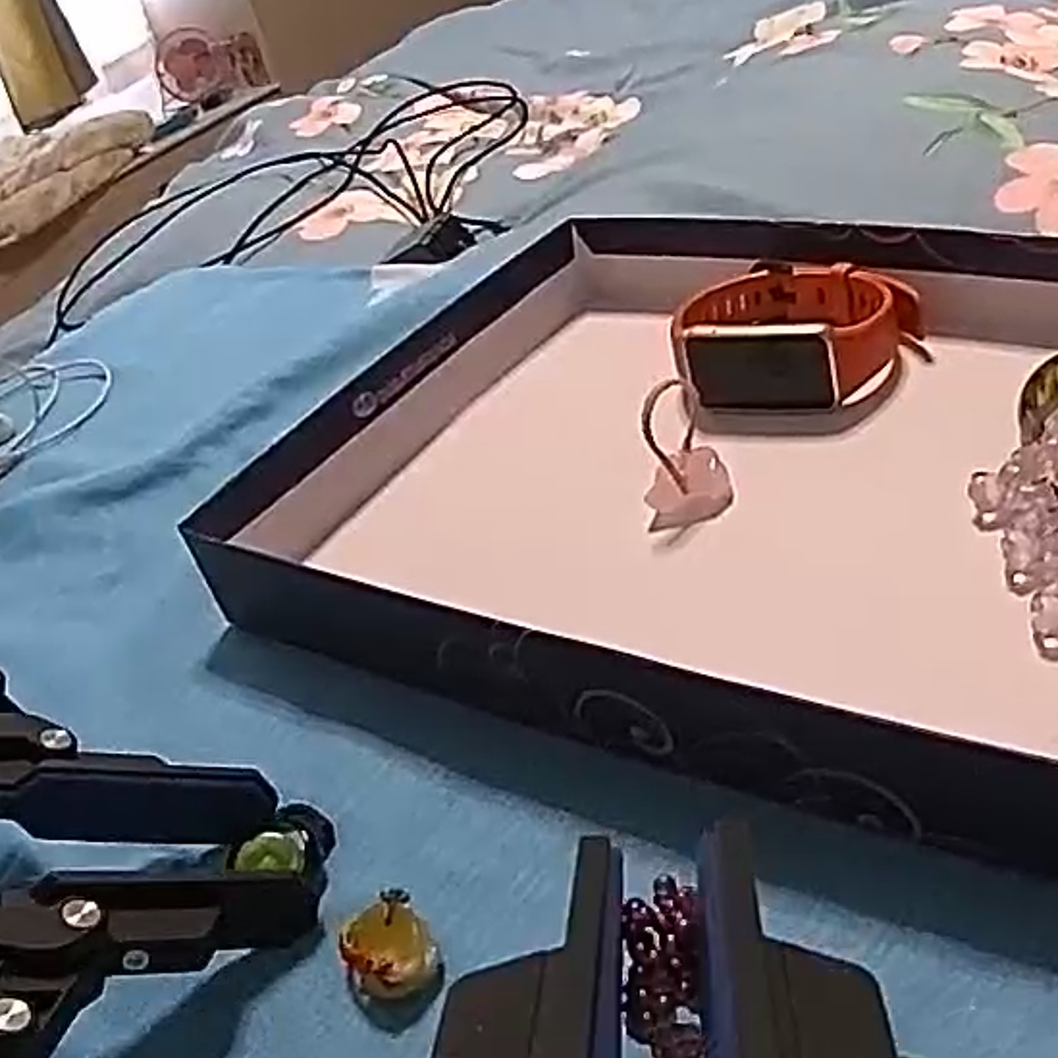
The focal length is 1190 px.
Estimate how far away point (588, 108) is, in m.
1.003
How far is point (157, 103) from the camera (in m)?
2.364
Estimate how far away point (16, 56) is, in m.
2.137
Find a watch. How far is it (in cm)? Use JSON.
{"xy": [789, 338], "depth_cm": 30.9}
